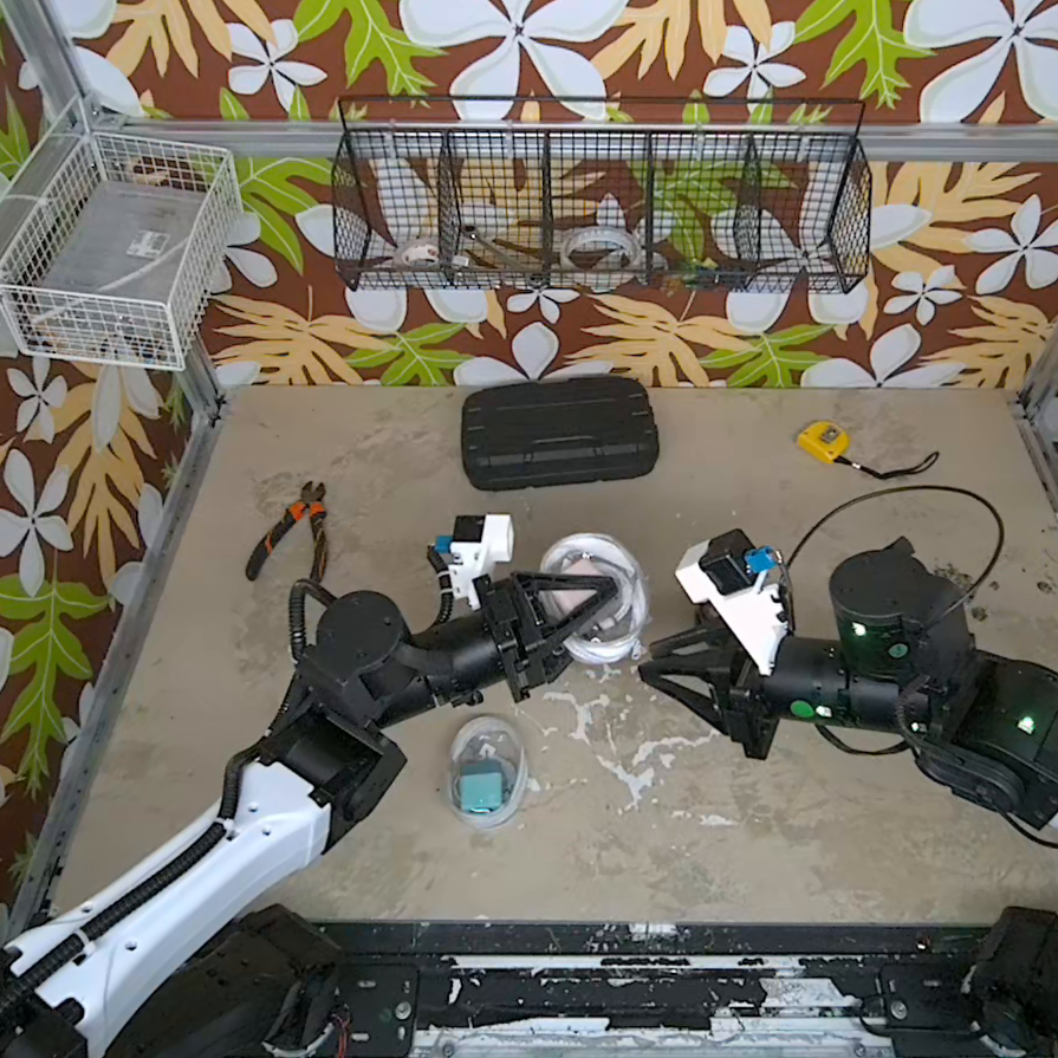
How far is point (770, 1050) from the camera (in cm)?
75.1
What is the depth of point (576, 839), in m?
0.854
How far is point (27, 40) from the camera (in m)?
0.853
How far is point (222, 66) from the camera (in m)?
0.904
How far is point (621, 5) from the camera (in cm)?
85.5
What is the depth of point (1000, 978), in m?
0.656
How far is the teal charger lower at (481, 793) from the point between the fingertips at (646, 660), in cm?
30.2
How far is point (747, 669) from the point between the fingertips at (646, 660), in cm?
10.7
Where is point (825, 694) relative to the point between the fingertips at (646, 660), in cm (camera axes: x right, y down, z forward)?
10.9, 0.3, -9.4
